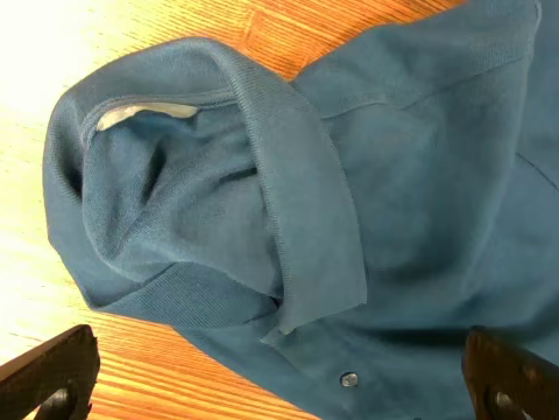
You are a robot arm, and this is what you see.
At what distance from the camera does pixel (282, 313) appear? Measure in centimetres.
21.9 centimetres.

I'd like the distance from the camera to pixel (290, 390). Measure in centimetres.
24.8 centimetres.

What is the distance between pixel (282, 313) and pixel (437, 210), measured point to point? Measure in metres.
0.112 metres.

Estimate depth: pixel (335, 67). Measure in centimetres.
20.4 centimetres.

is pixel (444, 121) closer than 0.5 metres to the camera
Yes.

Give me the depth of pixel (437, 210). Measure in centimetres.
23.0 centimetres.

